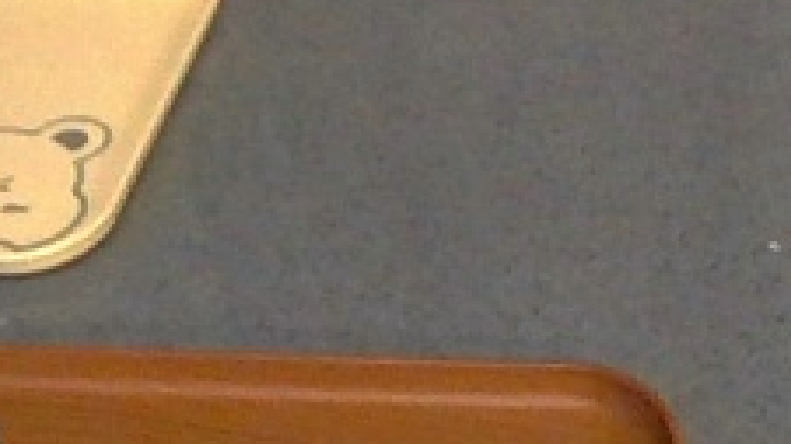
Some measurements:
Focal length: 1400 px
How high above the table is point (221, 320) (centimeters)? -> 0.0
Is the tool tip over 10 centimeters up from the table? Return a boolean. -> True
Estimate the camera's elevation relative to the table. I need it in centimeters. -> 31.7
